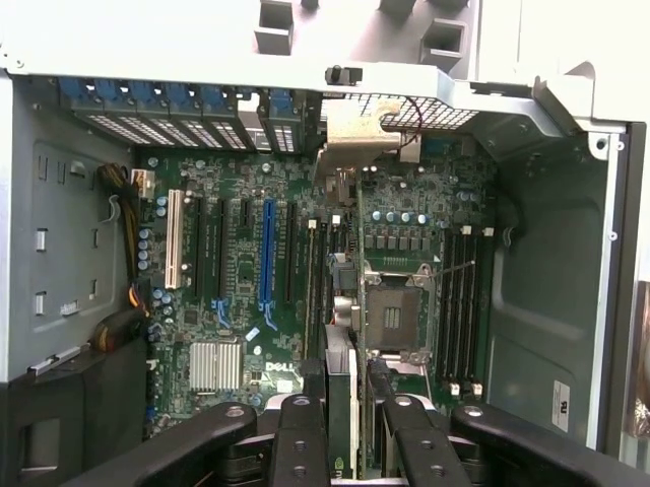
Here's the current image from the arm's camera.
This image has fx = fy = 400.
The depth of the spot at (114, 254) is 32.5 centimeters.
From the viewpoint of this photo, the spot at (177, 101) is 24.1 centimeters away.
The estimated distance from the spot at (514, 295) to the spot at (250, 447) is 30.1 centimeters.
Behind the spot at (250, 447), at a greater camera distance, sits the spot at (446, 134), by 24.3 centimeters.
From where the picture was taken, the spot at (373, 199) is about 36.1 centimeters away.
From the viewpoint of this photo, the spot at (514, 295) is 33.7 centimeters away.
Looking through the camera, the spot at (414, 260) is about 36.4 centimeters away.
